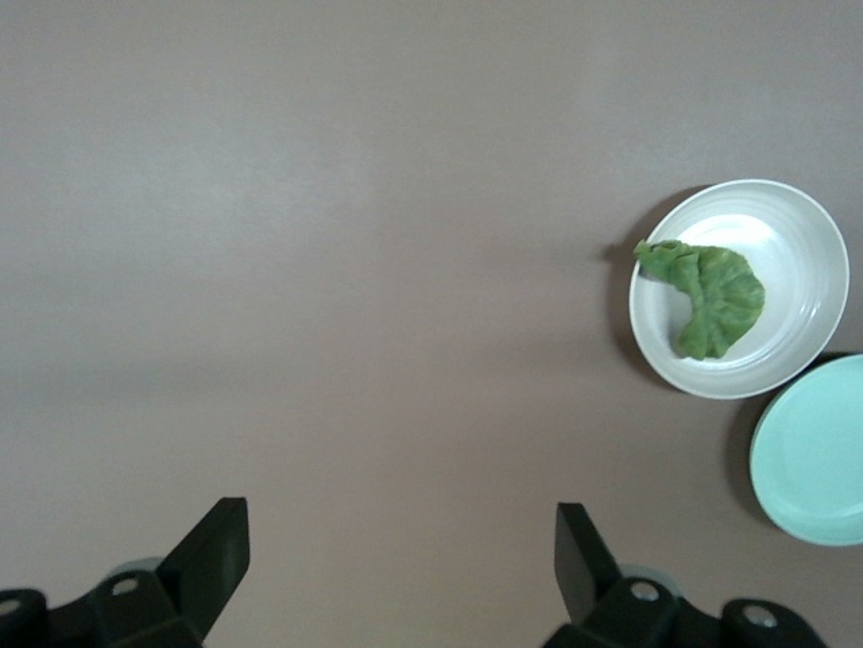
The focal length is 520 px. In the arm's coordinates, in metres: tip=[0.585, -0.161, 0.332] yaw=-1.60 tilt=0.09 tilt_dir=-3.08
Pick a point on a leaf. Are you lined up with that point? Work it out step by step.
Leaf: at (707, 296)
Spot straight below the gripper: (421, 332)
Error right in the picture ≈ 0.263 m
Error up in the picture ≈ 0.031 m
Picture right, in the arm's axes = (cos(yaw), sin(yaw)) = (cos(-1.60), sin(-1.60)) = (-0.029, -1.000)
Picture up, in the arm's axes = (-sin(yaw), cos(yaw)) = (1.000, -0.029)
Move = error right × picture right + error up × picture up = 0.263 × (-0.029, -1.000) + 0.031 × (1.000, -0.029) = (0.023, -0.264) m
New position = tip + move = (0.585, -0.161) + (0.023, -0.264) = (0.608, -0.425) m
Length of the move = √(0.023² + (-0.264)²) = 0.265 m
Lined up (within 0.02 m)? 0.265 ≥ 0.02, so no
